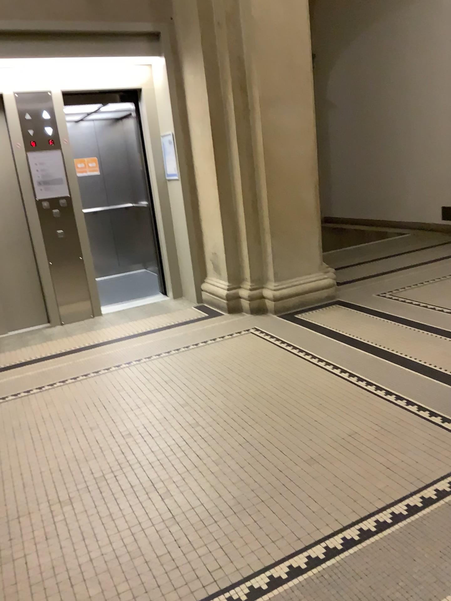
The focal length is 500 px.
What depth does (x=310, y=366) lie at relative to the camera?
338 centimetres

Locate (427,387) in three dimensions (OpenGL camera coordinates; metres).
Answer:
(1.18, -0.54, -2.91)

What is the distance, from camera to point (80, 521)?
210 cm

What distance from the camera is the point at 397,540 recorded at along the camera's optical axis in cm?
180

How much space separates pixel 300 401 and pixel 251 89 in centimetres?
272

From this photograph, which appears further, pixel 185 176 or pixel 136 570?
pixel 185 176

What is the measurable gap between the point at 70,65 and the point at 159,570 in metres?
4.37

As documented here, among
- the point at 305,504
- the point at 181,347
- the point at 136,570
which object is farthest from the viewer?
the point at 181,347

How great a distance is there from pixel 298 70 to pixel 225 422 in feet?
10.6

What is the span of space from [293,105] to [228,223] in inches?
47.0

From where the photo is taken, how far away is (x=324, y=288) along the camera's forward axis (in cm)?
488

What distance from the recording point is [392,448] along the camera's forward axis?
2346 millimetres

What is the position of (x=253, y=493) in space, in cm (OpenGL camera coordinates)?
(13, -86, -215)

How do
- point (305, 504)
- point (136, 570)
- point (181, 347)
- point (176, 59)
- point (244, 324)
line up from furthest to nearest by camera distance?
point (176, 59) > point (244, 324) > point (181, 347) > point (305, 504) > point (136, 570)

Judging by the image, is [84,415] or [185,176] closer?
[84,415]

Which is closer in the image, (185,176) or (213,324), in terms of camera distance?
(213,324)

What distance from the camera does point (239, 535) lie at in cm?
191

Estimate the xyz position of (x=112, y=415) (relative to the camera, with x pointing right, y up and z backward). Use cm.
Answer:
(-67, -73, -300)

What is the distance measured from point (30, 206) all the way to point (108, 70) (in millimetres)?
1498

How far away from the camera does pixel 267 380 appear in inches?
127

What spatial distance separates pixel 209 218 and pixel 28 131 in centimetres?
186

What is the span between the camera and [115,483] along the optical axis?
232cm

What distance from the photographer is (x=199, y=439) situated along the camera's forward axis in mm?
2631
